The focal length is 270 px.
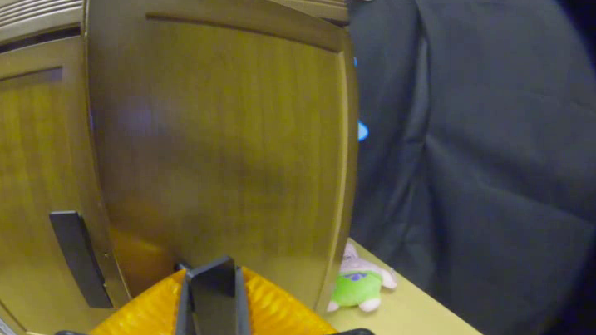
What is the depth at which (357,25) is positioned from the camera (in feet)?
2.489

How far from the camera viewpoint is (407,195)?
1.045 meters

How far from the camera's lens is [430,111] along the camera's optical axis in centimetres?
96.0

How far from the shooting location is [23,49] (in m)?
0.120

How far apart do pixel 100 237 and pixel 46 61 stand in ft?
0.714

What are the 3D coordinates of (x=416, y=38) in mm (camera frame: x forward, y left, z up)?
(882, -523, 552)

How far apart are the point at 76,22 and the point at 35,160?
0.527ft

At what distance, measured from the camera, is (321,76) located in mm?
260

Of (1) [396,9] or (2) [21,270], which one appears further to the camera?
(1) [396,9]

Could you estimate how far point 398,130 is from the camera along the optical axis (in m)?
0.917

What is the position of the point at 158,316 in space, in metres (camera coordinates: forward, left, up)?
(0.079, 0.049, -0.069)

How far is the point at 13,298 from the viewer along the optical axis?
0.532 ft

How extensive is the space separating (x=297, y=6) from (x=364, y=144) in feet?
2.184

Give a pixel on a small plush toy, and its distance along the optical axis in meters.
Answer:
(361, 283), 0.529 meters

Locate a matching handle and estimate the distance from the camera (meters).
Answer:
(80, 258), 0.180 meters

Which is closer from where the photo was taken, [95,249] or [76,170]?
[76,170]

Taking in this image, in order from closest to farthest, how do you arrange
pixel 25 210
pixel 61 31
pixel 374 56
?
pixel 61 31 → pixel 25 210 → pixel 374 56

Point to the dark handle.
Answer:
(213, 314)

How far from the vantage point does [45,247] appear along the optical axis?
0.181 m

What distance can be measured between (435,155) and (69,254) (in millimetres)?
1127
